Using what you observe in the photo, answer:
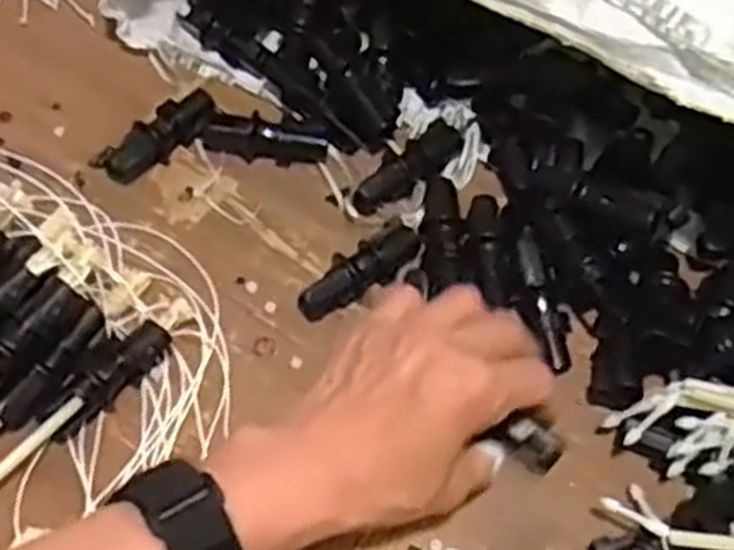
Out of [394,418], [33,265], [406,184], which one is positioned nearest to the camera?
[394,418]

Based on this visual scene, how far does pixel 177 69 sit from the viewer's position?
0.547m

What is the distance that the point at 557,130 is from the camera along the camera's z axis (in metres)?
0.500

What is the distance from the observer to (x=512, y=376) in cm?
38.7

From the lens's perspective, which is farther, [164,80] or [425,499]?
[164,80]

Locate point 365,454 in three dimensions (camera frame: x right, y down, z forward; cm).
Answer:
(0.0, 6.6, 35.3)

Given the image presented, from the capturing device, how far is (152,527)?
1.055 ft

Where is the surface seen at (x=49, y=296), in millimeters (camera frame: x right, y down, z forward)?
(-142, 10, 434)

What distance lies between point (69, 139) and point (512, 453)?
0.953ft

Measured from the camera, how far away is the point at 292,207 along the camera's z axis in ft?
1.663

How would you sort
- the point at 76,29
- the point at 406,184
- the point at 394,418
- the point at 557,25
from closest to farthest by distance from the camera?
1. the point at 394,418
2. the point at 557,25
3. the point at 406,184
4. the point at 76,29

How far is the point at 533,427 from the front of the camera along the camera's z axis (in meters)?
0.431

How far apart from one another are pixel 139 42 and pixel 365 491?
312 millimetres

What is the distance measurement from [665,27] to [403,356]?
17.0cm

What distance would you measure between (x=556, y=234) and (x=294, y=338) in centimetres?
13.7

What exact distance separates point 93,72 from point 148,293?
0.146 metres

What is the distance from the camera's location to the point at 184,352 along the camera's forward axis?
0.465 metres

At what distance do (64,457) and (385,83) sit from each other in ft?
0.821

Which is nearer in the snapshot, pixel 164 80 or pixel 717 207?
pixel 717 207

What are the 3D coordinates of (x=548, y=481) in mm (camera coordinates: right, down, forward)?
(83, 95, 440)

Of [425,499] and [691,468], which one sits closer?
[425,499]

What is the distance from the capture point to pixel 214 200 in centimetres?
51.0

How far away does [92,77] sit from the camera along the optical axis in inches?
21.34
